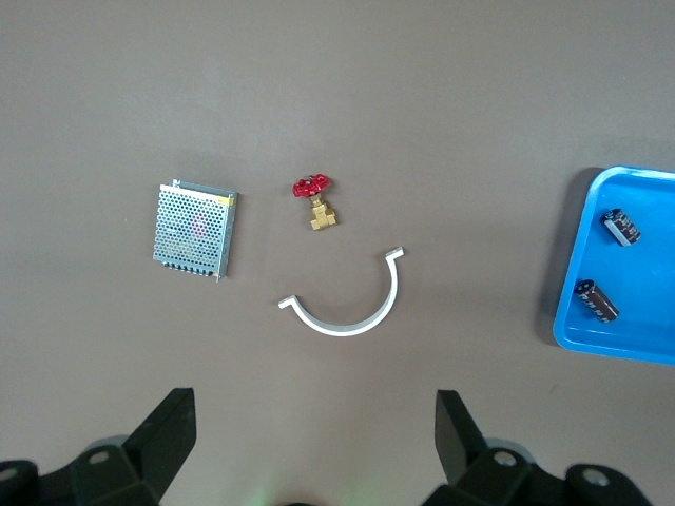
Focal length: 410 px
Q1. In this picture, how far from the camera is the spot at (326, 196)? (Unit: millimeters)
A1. Around 589 mm.

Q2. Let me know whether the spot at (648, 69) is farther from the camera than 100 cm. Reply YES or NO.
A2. NO.

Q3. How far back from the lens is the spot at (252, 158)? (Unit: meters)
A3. Around 0.584 m.

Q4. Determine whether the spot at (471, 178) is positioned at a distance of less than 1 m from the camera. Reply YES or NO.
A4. YES.

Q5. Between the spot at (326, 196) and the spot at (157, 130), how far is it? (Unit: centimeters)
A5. Around 26.0 cm.

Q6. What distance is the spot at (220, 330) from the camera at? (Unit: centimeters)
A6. Around 64.1 cm.

